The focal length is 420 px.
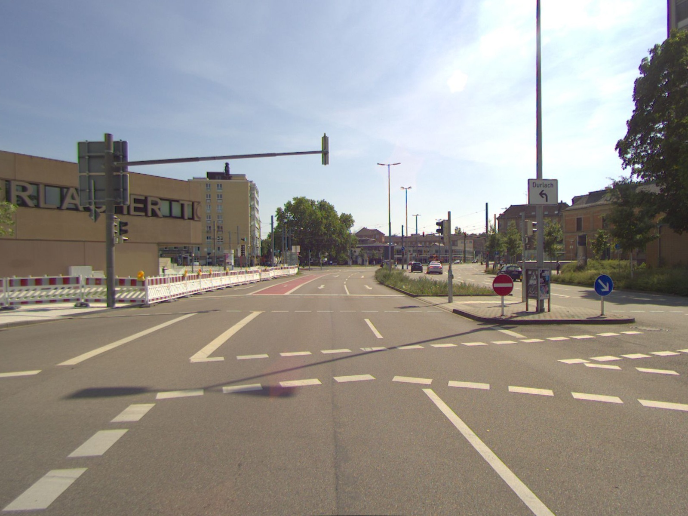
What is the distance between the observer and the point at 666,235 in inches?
1653

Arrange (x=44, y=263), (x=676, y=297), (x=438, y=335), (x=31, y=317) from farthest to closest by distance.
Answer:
(x=44, y=263) → (x=676, y=297) → (x=31, y=317) → (x=438, y=335)

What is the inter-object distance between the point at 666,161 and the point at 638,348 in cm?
2599

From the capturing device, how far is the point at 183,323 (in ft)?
32.1

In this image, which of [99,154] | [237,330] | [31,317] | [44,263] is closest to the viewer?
[237,330]

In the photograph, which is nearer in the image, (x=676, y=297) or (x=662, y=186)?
(x=676, y=297)

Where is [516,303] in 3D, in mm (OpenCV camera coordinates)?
(5597, 1422, 13480)

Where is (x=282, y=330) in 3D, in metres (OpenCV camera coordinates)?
(-1.27, 1.44, 8.80)

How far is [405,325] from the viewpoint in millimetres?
9733

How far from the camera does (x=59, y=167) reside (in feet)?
86.5

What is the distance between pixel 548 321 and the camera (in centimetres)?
1044

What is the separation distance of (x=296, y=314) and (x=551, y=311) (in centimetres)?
701

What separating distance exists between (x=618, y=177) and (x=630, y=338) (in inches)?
867

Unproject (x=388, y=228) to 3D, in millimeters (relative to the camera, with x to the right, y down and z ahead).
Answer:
(5000, -3114, 47603)

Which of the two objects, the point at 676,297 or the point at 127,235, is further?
the point at 127,235

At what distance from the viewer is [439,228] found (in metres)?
16.7

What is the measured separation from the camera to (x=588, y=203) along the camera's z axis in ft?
251

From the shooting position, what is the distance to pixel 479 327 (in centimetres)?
958

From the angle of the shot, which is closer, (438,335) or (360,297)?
(438,335)

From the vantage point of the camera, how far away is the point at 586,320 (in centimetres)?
1055

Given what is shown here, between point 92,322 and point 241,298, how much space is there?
20.3 ft

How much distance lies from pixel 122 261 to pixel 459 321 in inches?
1022

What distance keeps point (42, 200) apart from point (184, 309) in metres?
19.0
